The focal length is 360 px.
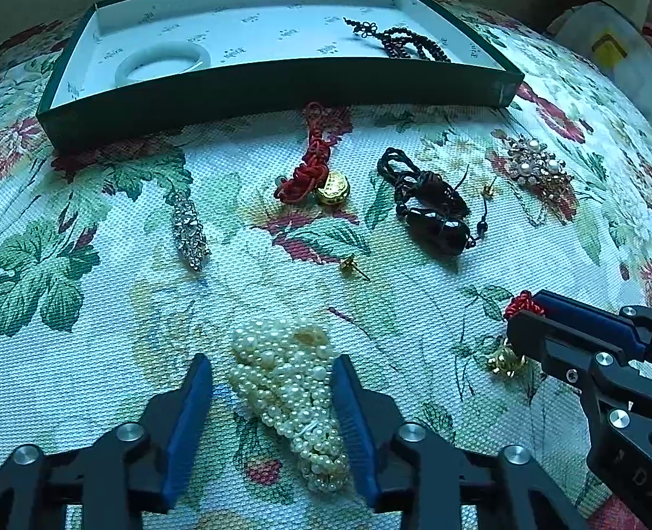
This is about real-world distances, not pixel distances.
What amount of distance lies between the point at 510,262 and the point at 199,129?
0.18 metres

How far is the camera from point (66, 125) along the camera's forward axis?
0.480 ft

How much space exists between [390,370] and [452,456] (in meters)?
0.06

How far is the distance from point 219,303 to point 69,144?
135 millimetres

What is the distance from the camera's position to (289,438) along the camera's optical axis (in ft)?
0.36

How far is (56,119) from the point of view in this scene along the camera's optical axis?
139 millimetres

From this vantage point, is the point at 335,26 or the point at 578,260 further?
the point at 335,26

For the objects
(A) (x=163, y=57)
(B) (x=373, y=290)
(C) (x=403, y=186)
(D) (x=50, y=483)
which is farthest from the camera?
(A) (x=163, y=57)

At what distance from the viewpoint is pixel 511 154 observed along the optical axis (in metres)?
0.21

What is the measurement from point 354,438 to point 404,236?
10.3 centimetres

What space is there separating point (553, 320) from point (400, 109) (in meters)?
0.16

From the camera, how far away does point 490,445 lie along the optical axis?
12.2 centimetres

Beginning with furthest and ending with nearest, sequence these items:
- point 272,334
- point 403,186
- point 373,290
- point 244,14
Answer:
point 244,14
point 403,186
point 373,290
point 272,334

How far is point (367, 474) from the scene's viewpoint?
70 millimetres

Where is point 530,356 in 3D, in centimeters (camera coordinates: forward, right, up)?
(12.9, 8.6, -3.6)

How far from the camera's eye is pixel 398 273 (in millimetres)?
155

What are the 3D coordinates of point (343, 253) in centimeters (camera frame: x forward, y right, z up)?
(15.6, 0.8, 0.5)

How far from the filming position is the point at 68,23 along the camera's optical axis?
12.31 inches

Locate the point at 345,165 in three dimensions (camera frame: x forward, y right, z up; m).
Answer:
(0.183, 0.011, 0.052)

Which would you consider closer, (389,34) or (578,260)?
(578,260)

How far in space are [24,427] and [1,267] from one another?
84 mm

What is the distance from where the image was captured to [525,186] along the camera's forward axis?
202 millimetres
